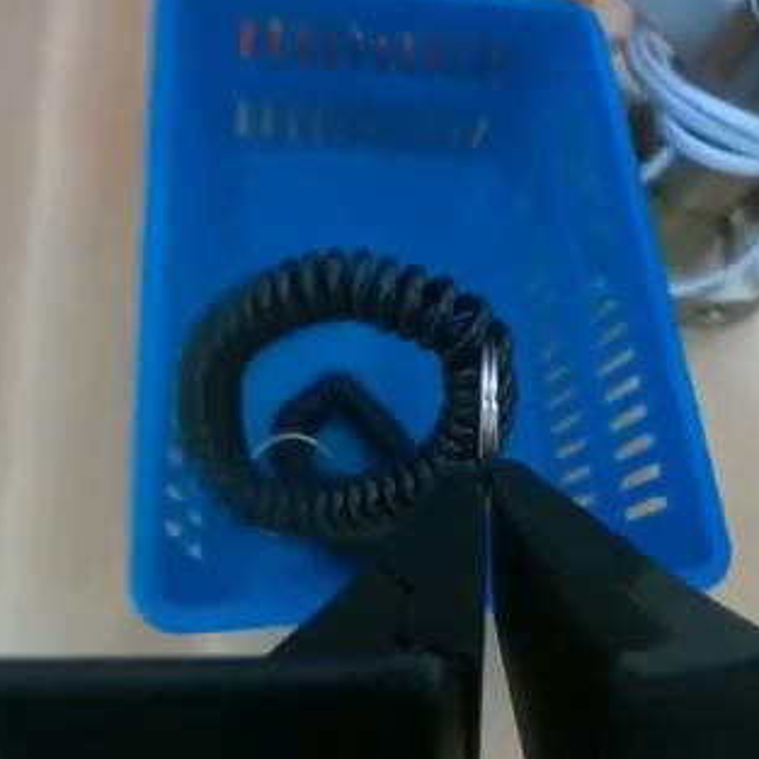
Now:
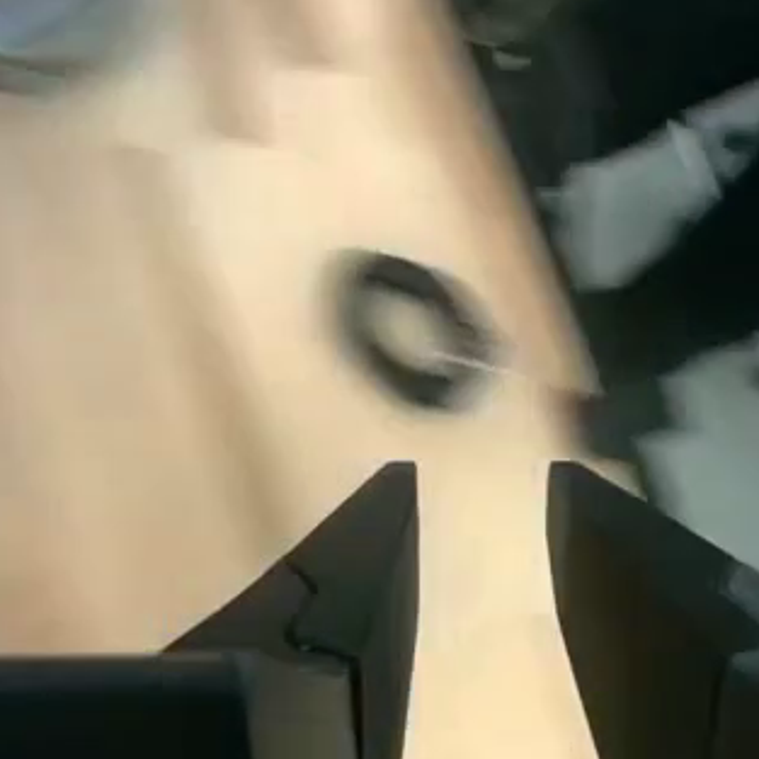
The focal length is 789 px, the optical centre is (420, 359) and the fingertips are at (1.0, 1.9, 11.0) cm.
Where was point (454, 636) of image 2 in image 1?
out of view
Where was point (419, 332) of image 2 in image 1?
out of view
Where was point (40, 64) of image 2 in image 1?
[726, 307]
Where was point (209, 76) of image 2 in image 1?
out of view
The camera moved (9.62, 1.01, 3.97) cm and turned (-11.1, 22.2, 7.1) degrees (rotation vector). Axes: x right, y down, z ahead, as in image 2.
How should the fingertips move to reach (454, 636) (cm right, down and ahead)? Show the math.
Same point in image 1: out of view, so can't triangulate
Depth ≈ 23.6 cm
Right of the camera = (x - centre x) · depth / focal length = (454 - 420) · 23.6 / 789 = 1.0 cm
Down from the camera = (y - centre y) · depth / focal length = (636 - 359) · 23.6 / 789 = 8.3 cm
Offset = (right, down, depth) - fingertips = (1.0, 8.3, 23.6) - (1.0, 1.9, 11.0) = (0.0, 6.4, 12.6) cm
Between the fingers? no
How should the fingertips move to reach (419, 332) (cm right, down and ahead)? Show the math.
Same point in image 1: out of view, so can't triangulate
Depth ≈ 26.2 cm
Right of the camera = (x - centre x) · depth / focal length = (419 - 420) · 26.2 / 789 = 0.0 cm
Down from the camera = (y - centre y) · depth / focal length = (332 - 359) · 26.2 / 789 = -0.9 cm
Offset = (right, down, depth) - fingertips = (0.0, -0.9, 26.2) - (1.0, 1.9, 11.0) = (-1.0, -2.8, 15.2) cm
Between the fingers? no
